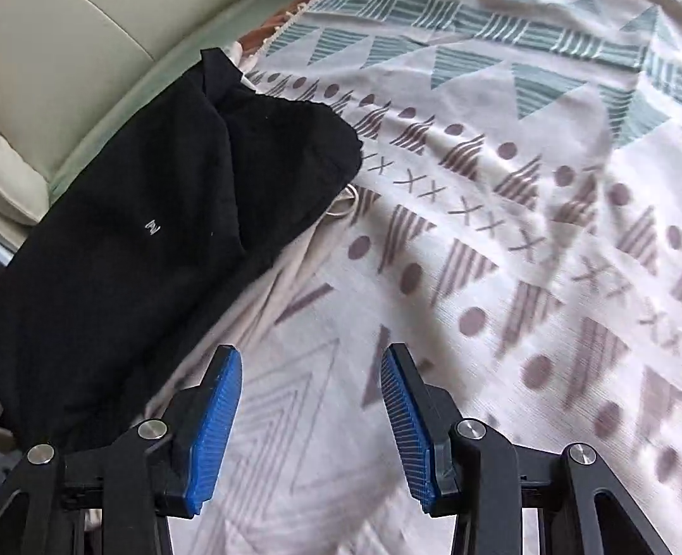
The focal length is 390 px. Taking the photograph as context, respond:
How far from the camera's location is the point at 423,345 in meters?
0.185

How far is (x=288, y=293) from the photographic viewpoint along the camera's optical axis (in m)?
0.235

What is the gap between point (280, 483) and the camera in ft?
0.585

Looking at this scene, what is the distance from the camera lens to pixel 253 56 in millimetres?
400

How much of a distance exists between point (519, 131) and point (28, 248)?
0.383 meters

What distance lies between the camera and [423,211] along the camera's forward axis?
0.729 feet

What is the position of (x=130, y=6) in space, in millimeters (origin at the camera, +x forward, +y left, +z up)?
(402, 300, 391)

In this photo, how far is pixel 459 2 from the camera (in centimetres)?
32.4

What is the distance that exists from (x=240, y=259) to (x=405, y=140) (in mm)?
149

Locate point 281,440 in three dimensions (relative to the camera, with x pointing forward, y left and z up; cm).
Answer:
(19.2, 3.0, -8.6)

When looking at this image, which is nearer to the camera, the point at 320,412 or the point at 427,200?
the point at 320,412

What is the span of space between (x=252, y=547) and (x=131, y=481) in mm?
141

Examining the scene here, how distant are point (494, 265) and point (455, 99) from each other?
0.148 m

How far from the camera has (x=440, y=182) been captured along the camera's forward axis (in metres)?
0.234

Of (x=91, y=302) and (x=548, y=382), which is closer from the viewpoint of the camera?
(x=548, y=382)

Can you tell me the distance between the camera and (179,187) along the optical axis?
7.83 inches

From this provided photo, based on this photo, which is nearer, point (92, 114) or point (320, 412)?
point (320, 412)

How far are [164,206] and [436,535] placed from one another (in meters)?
0.218

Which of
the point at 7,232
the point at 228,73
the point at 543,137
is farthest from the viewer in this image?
the point at 7,232

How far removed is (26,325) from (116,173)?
0.128 m

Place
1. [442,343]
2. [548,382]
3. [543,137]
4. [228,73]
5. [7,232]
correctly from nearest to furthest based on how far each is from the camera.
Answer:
1. [548,382]
2. [442,343]
3. [543,137]
4. [228,73]
5. [7,232]

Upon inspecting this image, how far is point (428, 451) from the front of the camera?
0.078 meters

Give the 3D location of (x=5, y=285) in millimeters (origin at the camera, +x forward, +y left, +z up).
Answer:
(233, 275, -11)
